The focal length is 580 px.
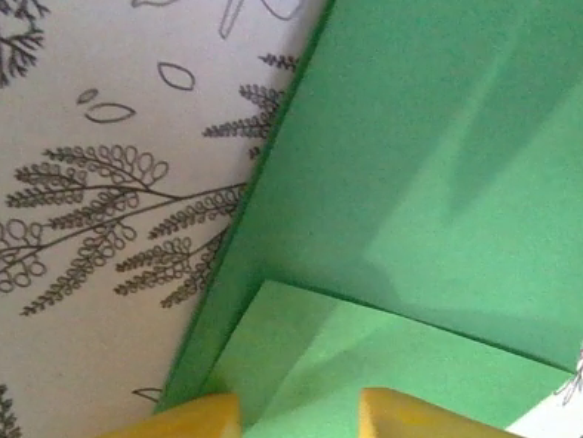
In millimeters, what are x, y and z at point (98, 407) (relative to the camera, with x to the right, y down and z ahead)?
(-29, 28, 85)

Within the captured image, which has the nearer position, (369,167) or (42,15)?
(42,15)

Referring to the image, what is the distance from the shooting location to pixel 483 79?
99mm

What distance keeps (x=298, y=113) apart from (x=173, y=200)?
2.3cm

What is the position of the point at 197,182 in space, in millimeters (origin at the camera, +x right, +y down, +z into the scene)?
(-14, -5, 84)

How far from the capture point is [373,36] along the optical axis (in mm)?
87

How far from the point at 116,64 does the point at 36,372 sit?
0.143ft

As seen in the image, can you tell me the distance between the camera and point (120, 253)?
0.08m

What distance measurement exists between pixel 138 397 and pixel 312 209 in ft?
0.13

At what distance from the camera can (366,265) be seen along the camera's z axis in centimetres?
9.8

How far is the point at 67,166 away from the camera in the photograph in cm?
7.5

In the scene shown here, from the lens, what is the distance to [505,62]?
0.329ft

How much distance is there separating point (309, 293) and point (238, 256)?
0.045 ft

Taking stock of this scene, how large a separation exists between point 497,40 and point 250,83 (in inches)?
1.77

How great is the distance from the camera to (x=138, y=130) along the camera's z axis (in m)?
0.08

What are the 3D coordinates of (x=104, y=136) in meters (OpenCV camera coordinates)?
(-0.025, -0.011, 0.076)

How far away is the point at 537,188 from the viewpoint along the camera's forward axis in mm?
114

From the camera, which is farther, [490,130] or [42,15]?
[490,130]

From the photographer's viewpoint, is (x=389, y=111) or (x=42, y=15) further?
(x=389, y=111)

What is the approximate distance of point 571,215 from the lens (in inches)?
4.83

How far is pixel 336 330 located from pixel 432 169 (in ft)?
0.10
